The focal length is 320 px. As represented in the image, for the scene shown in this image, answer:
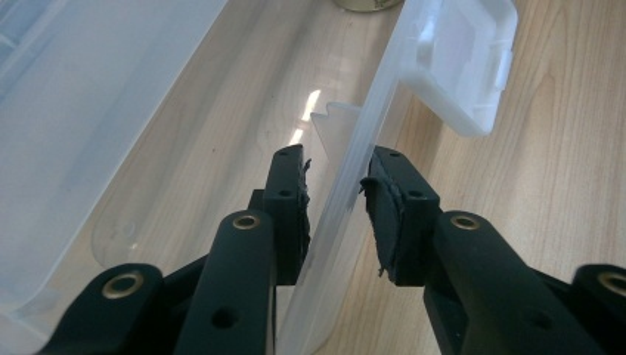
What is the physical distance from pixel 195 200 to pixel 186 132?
2.14 inches

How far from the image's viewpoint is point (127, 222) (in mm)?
215

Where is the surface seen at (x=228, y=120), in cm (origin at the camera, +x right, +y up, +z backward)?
(-6.0, 4.1, -22.8)

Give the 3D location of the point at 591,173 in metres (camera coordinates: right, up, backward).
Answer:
(0.145, 0.002, -0.165)

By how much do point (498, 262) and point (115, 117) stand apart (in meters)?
0.278

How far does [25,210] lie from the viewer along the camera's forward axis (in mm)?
238

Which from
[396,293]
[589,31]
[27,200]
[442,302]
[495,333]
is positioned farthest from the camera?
[27,200]

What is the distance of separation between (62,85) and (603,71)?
0.398 meters

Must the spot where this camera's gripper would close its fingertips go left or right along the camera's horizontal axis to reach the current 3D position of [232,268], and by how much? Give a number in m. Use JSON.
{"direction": "left", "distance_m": 0.025}

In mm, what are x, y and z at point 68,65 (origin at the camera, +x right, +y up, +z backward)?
(-219, 100, -285)

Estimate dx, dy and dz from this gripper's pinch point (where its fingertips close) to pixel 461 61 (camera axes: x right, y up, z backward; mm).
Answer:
(51, 50, -19)

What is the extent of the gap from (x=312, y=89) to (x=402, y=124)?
6.7cm

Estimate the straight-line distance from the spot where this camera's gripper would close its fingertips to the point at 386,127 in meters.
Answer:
0.101

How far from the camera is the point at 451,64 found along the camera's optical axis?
124mm

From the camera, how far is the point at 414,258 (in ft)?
0.257

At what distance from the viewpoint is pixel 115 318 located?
2.01 inches

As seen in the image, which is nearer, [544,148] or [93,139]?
[544,148]

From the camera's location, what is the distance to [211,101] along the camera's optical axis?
0.779 ft

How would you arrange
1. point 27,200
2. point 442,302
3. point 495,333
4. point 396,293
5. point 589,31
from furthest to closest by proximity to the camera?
point 27,200, point 589,31, point 396,293, point 442,302, point 495,333

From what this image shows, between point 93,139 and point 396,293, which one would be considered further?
point 93,139

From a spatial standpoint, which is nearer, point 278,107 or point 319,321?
point 319,321

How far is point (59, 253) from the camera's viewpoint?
8.62 inches

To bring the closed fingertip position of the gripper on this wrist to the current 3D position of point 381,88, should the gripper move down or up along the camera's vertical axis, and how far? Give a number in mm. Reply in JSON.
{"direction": "up", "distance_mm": 32}

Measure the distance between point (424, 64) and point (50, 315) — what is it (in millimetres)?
260

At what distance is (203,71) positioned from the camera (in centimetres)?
25.0

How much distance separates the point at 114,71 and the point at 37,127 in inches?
3.08

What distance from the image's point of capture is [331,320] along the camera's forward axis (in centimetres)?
16.6
